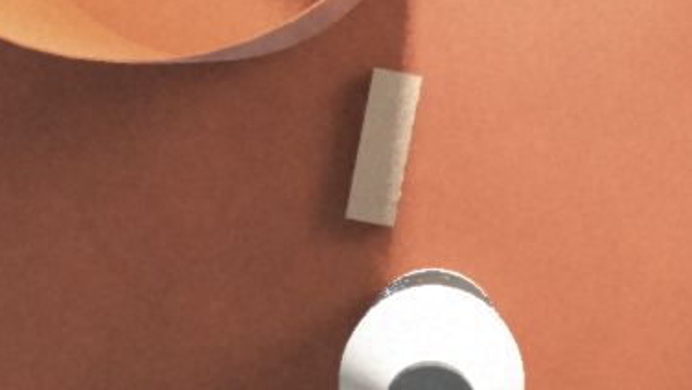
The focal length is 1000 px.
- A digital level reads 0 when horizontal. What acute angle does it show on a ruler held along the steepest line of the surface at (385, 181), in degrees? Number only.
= 0
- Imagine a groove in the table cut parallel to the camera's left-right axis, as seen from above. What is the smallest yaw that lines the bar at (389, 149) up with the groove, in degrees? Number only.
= 79
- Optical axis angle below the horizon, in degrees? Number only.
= 85
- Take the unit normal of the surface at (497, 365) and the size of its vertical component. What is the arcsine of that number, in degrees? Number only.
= 28
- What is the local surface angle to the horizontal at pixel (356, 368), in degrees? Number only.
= 62
